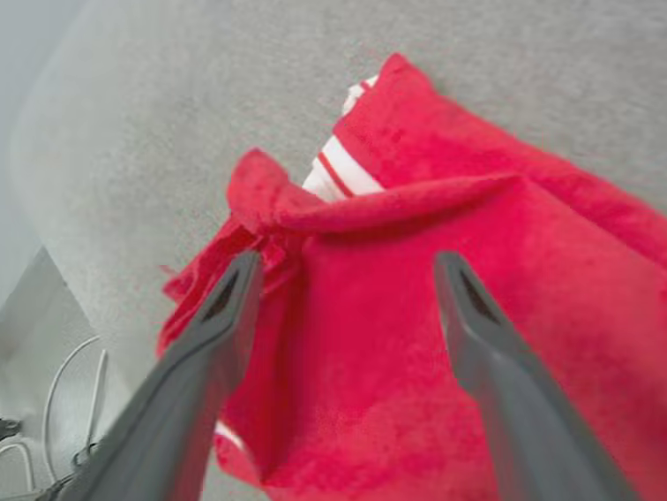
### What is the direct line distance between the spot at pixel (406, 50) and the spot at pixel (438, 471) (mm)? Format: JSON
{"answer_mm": 178}

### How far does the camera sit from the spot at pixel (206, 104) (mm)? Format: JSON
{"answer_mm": 267}

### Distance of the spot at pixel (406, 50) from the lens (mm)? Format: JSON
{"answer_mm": 201}

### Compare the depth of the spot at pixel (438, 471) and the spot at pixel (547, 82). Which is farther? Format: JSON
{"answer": "spot at pixel (547, 82)"}

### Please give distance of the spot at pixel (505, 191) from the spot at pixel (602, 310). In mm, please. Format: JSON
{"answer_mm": 51}

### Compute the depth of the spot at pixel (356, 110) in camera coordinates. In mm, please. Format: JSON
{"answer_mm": 201}

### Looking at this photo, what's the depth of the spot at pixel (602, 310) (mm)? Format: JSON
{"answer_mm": 125}

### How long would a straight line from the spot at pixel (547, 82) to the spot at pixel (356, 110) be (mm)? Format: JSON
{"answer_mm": 82}

